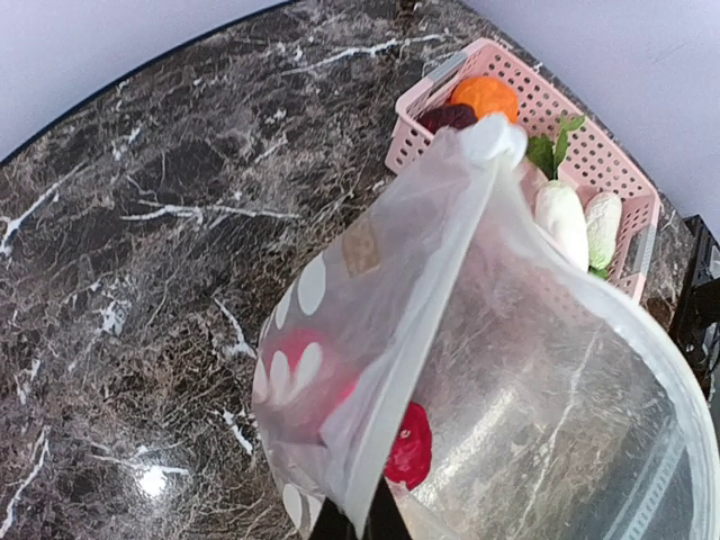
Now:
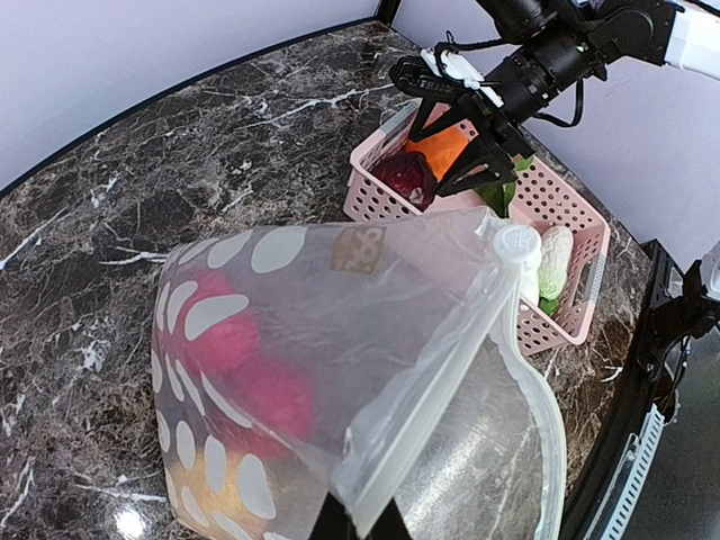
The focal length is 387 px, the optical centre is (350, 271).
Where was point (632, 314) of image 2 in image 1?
[674, 291]
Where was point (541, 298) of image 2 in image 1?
[590, 267]
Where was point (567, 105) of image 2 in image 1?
[615, 65]
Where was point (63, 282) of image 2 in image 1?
[81, 240]
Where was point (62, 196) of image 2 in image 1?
[81, 149]
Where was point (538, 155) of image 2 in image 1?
[588, 117]
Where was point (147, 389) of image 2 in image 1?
[171, 353]
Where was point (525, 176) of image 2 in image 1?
[575, 137]
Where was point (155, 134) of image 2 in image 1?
[182, 82]
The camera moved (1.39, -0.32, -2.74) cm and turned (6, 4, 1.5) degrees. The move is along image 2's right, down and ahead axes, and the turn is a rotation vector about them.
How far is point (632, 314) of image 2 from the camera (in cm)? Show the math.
In image 1: (674, 291)
Lens distortion: too large to triangulate
Estimated depth ≈ 48.8 cm
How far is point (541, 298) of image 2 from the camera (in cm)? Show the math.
In image 1: (590, 267)
Lens distortion: too large to triangulate
Estimated depth ≈ 40.2 cm
